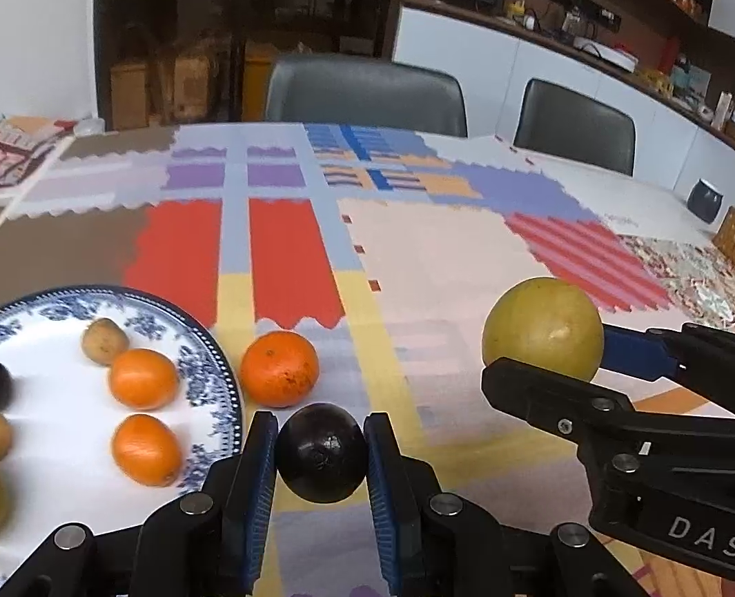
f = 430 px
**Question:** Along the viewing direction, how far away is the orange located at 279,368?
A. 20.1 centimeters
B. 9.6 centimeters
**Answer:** A.

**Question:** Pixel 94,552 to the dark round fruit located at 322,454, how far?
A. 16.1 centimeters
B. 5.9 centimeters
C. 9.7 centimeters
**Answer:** B.

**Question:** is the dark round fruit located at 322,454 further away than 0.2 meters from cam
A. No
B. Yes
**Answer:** A.

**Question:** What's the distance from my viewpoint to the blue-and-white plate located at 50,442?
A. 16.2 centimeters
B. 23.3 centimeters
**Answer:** A.

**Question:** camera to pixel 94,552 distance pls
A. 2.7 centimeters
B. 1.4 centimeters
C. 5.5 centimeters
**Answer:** C.

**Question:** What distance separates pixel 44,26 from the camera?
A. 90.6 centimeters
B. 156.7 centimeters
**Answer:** A.

